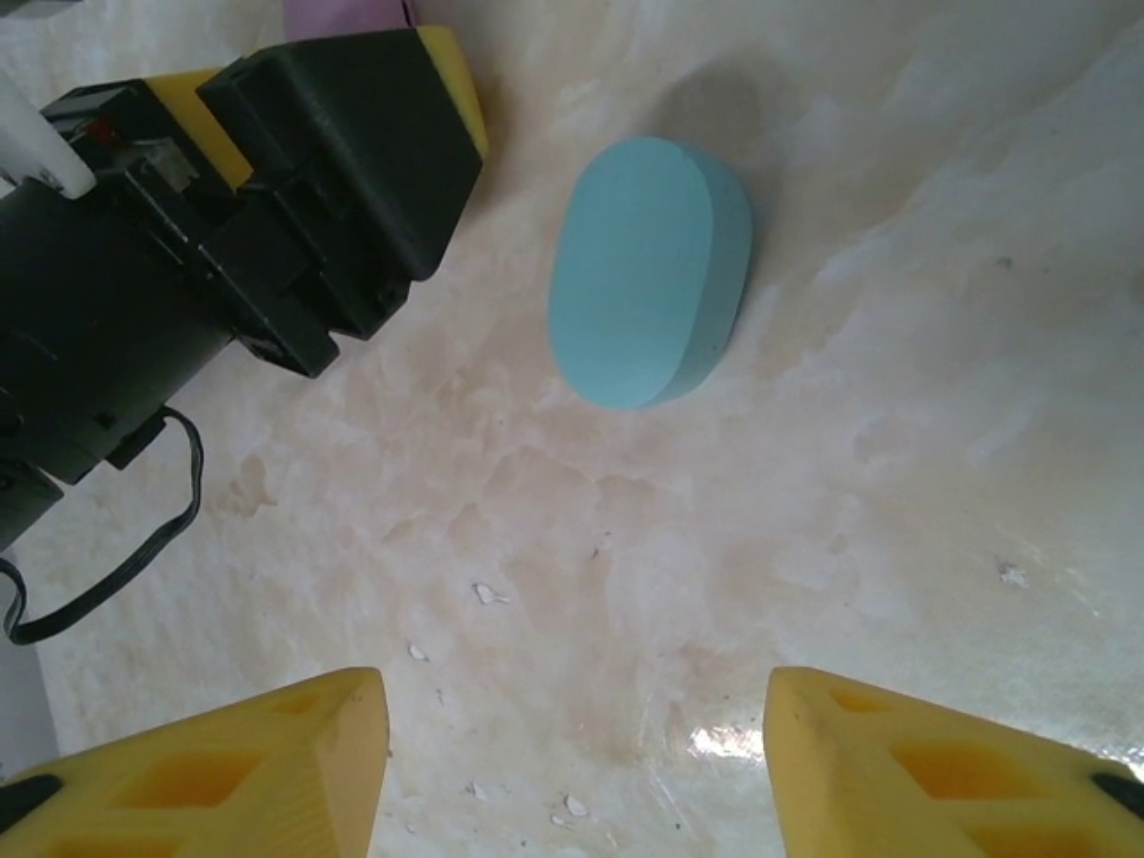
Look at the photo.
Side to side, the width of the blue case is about 43 millimeters.
